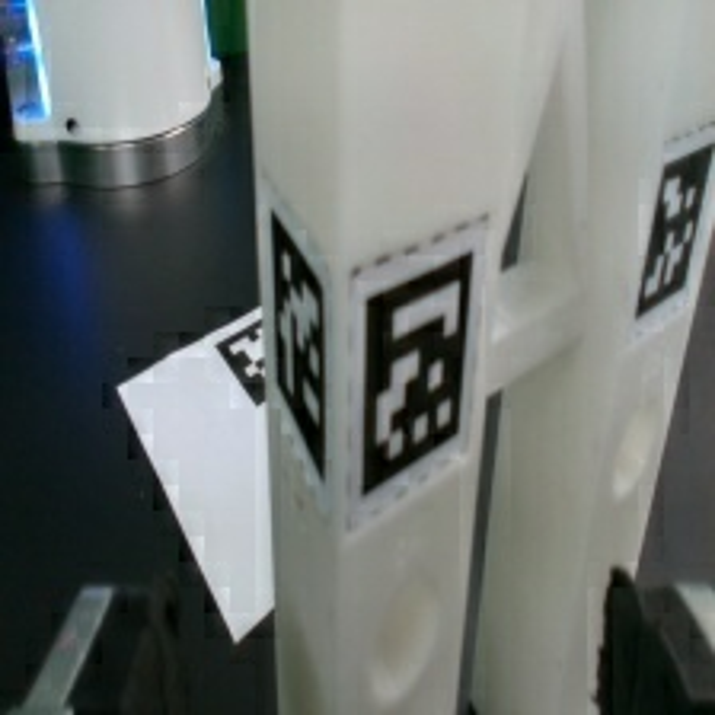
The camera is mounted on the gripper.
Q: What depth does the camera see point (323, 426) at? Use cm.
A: Roughly 7.8 cm.
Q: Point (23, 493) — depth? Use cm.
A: Roughly 23.0 cm.
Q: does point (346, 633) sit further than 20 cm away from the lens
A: Nope.
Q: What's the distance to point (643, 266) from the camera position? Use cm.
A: Roughly 10.7 cm.
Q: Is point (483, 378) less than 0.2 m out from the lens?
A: Yep.
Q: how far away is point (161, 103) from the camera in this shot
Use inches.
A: Roughly 16.8 in.
